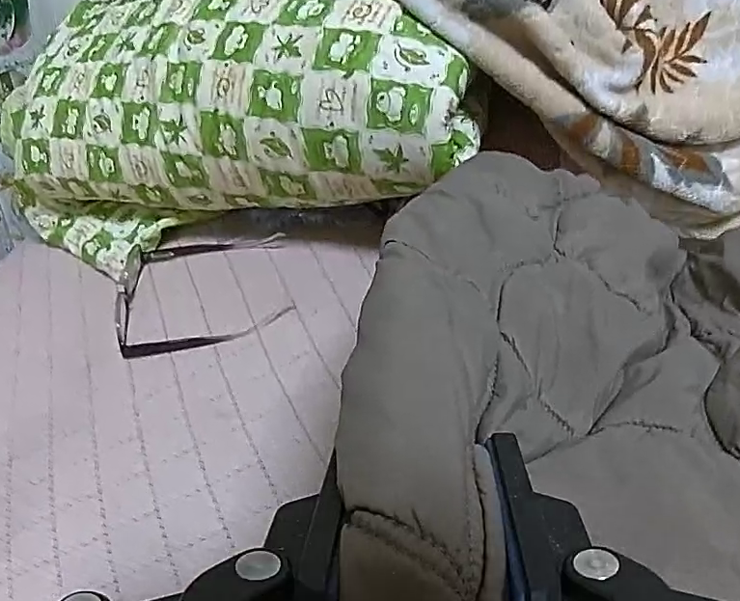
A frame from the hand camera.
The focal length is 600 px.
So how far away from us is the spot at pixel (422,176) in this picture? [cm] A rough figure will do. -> 42 centimetres
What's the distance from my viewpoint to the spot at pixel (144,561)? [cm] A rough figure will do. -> 28 centimetres
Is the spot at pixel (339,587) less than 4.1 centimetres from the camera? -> no
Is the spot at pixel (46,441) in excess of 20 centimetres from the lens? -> yes
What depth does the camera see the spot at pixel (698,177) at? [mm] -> 394 millimetres
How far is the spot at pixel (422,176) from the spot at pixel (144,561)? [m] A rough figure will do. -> 0.32 metres
